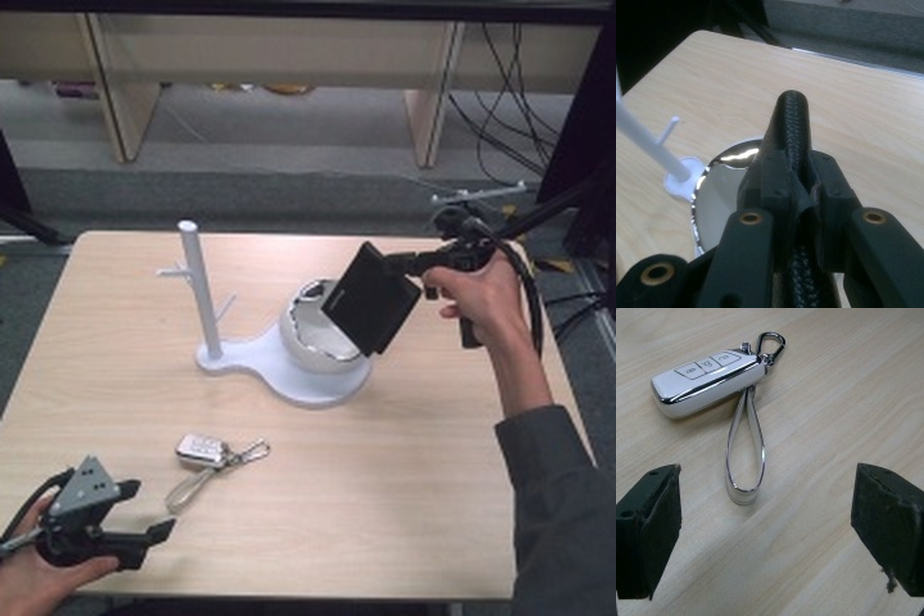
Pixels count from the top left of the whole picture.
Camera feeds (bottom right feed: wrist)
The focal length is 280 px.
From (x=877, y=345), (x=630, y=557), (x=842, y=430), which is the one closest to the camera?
(x=630, y=557)

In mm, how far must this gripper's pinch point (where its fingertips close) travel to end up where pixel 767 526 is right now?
40

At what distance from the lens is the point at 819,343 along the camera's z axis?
232 millimetres

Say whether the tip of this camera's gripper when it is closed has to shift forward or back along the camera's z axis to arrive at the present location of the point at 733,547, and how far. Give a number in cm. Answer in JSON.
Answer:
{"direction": "forward", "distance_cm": 2.2}

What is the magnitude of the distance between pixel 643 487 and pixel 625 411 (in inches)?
4.40

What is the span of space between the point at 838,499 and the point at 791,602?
6.0 cm

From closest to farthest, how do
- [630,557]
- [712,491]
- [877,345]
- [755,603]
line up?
1. [630,557]
2. [755,603]
3. [712,491]
4. [877,345]

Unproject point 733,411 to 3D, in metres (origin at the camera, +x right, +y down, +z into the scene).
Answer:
(-0.024, -0.033, 0.181)

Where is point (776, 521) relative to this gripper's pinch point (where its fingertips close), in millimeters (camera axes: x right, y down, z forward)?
(4, 24, 33)

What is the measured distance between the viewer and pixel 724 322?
22.9cm

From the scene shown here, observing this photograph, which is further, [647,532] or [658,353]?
[658,353]

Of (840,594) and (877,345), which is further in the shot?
(877,345)

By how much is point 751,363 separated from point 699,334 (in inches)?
3.19

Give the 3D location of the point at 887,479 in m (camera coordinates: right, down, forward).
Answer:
(0.036, 0.005, 0.089)

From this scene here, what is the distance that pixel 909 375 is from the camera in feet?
0.742

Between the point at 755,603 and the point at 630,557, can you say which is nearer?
the point at 630,557

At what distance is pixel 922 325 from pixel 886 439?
5.97 inches

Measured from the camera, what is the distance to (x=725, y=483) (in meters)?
0.153

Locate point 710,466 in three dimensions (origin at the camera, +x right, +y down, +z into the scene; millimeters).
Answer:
(-34, 3, 157)

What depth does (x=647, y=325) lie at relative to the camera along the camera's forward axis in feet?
0.702

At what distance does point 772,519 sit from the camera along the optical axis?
0.482 ft

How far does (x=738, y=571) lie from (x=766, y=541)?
20mm

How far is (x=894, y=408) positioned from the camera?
0.204 metres

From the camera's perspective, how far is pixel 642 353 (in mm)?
196

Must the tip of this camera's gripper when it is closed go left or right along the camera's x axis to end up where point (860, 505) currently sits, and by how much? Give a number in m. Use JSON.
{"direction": "right", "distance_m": 0.031}

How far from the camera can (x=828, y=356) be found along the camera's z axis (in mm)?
225

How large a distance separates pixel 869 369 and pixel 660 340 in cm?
16.3
